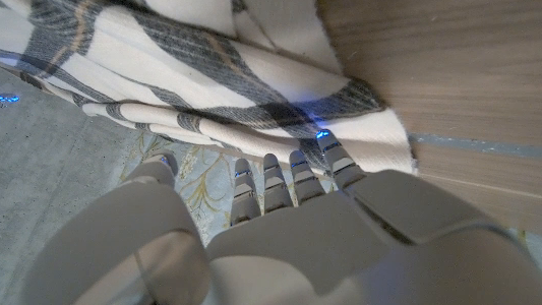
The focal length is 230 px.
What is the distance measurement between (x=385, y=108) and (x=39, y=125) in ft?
3.11

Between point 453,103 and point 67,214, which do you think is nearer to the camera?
point 453,103

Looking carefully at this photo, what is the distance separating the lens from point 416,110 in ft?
0.58

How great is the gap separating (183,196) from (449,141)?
2.097 feet

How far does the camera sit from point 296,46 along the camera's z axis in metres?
0.14

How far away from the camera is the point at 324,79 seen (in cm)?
16.4

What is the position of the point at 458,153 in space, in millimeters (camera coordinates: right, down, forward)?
(162, 1, 213)

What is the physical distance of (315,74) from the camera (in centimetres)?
16.2

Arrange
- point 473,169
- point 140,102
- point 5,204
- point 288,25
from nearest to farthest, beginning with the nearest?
point 288,25
point 473,169
point 140,102
point 5,204

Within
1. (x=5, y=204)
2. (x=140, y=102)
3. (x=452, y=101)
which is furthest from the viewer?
(x=5, y=204)

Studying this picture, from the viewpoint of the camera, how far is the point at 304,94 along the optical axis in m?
0.17

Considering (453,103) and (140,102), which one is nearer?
(453,103)

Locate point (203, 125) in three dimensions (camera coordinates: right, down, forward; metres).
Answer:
(-0.085, -0.031, 0.277)

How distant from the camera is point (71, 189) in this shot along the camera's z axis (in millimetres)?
755

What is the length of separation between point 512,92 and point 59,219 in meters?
1.09

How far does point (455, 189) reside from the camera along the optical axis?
297mm

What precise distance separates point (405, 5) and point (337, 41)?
37 mm

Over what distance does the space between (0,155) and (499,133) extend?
1.03 m

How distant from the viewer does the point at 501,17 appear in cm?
10.3

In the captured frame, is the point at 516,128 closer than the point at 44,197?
Yes

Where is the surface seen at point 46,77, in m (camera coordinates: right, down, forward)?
(-0.368, -0.112, 0.343)

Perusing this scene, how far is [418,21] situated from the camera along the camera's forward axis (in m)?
0.11

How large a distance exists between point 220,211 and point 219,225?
32 mm
